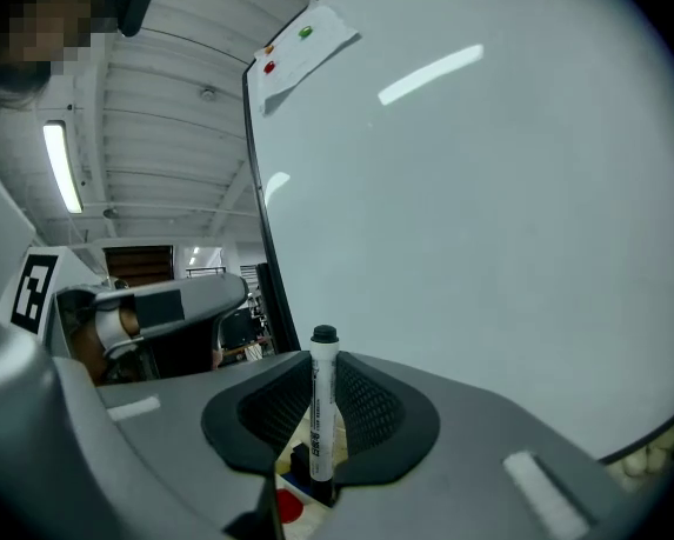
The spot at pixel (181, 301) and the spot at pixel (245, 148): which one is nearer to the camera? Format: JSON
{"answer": "spot at pixel (181, 301)"}
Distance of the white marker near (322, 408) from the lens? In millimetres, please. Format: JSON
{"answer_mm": 95}
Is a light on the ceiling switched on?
Yes, a long light on the left side of the view is glowing.
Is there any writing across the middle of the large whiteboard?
No, it's blank there.
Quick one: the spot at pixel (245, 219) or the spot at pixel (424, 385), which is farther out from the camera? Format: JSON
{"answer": "spot at pixel (245, 219)"}
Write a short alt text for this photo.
A gripper holds a marker upright in front of a large whiteboard in a room with a white ceiling.
